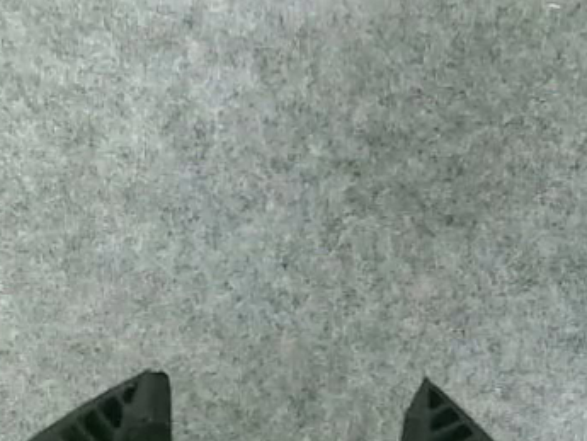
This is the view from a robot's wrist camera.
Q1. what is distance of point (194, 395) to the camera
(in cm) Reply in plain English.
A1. From the lens, point (194, 395) is about 24.1 cm away.

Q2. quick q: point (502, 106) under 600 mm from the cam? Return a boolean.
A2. True

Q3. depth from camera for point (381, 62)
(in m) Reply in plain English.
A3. Point (381, 62) is at a depth of 0.248 m.

